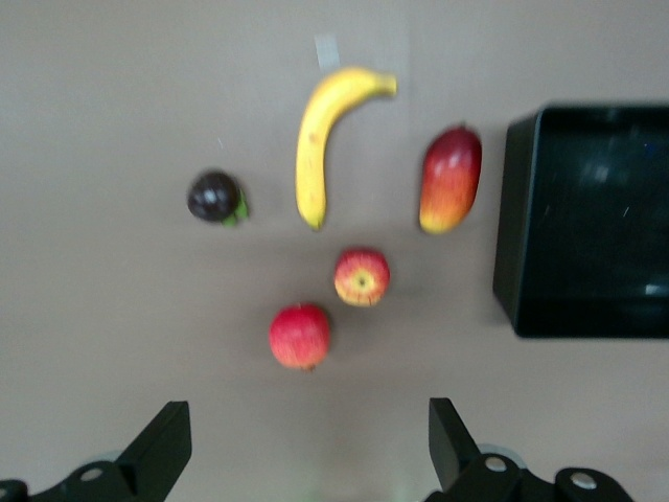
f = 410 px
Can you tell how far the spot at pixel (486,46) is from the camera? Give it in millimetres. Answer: Maybe 447 millimetres.
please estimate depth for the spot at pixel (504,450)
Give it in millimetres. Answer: It's 584 millimetres away.
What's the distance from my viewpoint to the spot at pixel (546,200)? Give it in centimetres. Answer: I'd say 49.0 centimetres.
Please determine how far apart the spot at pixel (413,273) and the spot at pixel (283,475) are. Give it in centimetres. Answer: Just about 37.1 centimetres.
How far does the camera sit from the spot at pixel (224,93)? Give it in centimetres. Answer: About 47.0 centimetres.
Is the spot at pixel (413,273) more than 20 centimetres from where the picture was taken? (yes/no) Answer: yes
